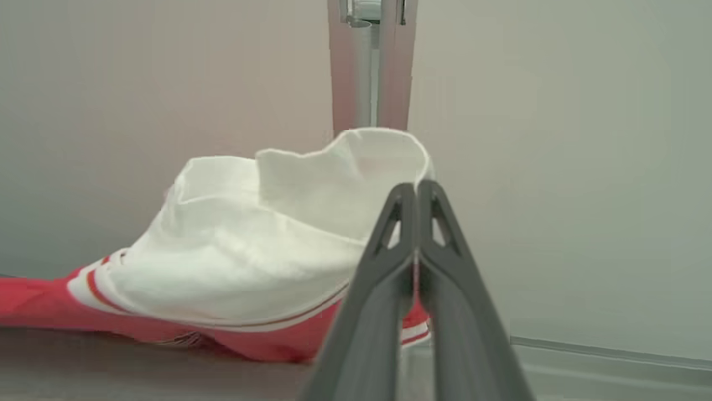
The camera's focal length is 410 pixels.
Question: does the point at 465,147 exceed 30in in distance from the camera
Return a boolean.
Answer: False

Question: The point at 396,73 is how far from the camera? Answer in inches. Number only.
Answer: 14.7

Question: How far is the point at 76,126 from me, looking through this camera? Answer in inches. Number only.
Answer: 18.3

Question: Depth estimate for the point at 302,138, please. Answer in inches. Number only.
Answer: 16.8

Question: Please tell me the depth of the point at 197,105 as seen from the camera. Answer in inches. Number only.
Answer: 16.7

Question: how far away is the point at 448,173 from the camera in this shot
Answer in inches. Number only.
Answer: 16.6

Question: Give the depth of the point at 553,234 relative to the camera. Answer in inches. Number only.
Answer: 17.3

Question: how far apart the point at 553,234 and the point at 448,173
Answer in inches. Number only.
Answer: 5.5

